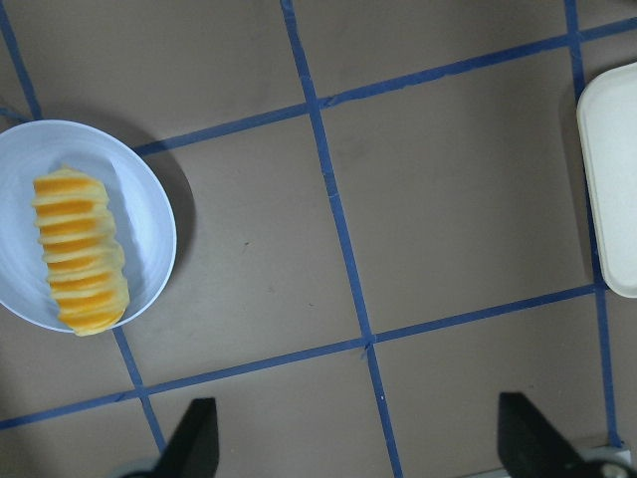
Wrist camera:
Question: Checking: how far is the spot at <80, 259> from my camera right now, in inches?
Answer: 15.9 inches.

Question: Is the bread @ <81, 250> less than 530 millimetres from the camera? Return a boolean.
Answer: true

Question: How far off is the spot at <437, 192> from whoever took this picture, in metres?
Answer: Approximately 0.440 metres.

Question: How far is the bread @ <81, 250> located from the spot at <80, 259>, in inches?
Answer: Somewhere around 0.3 inches.

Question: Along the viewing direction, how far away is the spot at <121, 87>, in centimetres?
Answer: I'd estimate 41.6 centimetres.

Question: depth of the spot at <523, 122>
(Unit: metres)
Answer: The camera is 0.425 metres from the spot at <523, 122>.

